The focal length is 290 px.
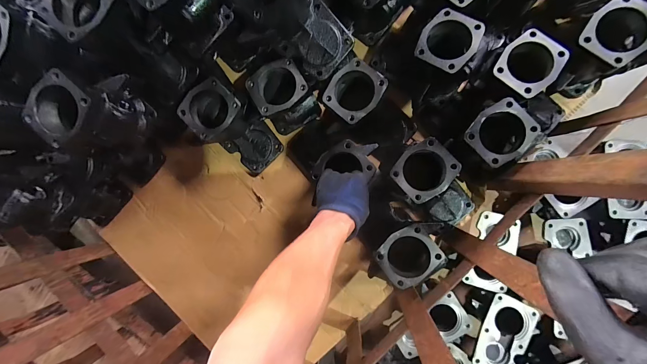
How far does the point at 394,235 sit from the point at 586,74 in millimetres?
486

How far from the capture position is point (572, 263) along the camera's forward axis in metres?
0.174

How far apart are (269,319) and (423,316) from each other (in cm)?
29.9

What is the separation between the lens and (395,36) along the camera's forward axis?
0.593m

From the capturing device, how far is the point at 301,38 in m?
0.494

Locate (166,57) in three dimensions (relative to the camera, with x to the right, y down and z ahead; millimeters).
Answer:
(-291, -230, 531)

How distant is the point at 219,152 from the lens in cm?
65.6

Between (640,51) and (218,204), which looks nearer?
(640,51)

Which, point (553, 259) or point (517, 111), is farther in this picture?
point (517, 111)

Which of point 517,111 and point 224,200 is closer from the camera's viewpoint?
point 517,111

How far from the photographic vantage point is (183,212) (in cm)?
66.7

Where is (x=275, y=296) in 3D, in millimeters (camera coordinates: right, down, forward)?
(-44, 103, 259)

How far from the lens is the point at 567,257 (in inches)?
6.95

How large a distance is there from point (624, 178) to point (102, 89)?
0.689m

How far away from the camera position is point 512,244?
2.291 feet

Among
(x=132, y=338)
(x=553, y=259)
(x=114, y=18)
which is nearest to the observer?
(x=553, y=259)

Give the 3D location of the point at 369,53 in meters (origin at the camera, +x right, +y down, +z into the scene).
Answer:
(0.100, -0.281, 0.625)

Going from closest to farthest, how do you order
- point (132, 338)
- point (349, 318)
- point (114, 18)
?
1. point (114, 18)
2. point (349, 318)
3. point (132, 338)

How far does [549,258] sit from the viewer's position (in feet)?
0.598

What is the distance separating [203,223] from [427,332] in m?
0.511

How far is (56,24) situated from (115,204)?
0.374m

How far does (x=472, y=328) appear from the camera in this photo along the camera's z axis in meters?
0.732

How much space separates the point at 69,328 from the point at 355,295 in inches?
20.56
